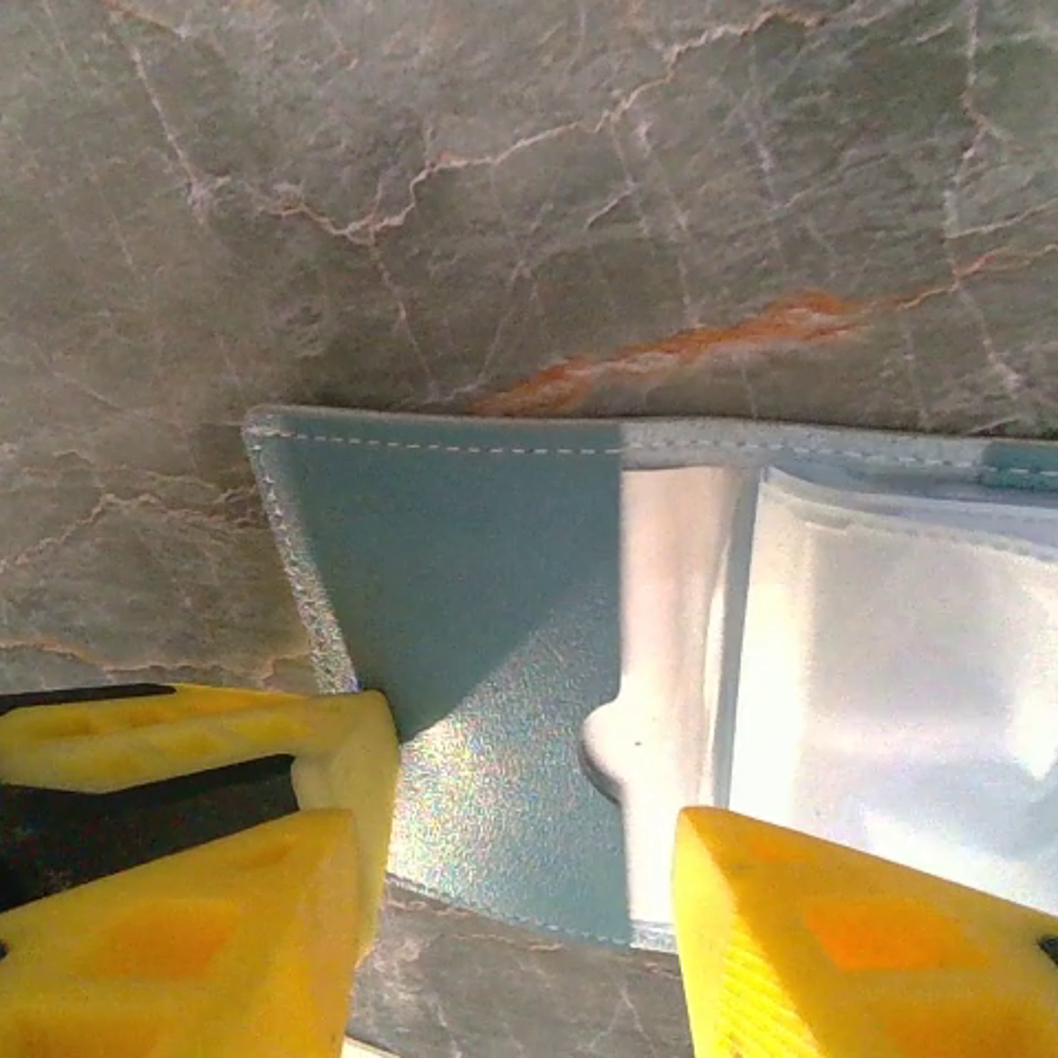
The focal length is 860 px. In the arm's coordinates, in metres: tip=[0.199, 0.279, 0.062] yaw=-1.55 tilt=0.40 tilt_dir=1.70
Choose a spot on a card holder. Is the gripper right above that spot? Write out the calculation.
Card holder: at (587, 611)
Going straight down, the gripper lands at: (622, 638)
Gap right in the picture ≈ -0.005 m
Gap up in the picture ≈ 0.003 m
Picture right, in the arm's axes = (cos(yaw), sin(yaw)) = (cos(-1.55), sin(-1.55)) = (0.021, -1.000)
Picture up, in the arm's axes = (-sin(yaw), cos(yaw)) = (1.000, 0.021)
Move = gap right × picture right + gap up × picture up = -0.005 × (0.021, -1.000) + 0.003 × (1.000, 0.021) = (0.003, 0.005) m
Target = tip + move = (0.199, 0.279) + (0.003, 0.005) = (0.202, 0.284) m
Distance to move = √(0.003² + 0.005²) = 0.006 m
Lined up (within 0.02 m)? 0.006 < 0.02, so yes
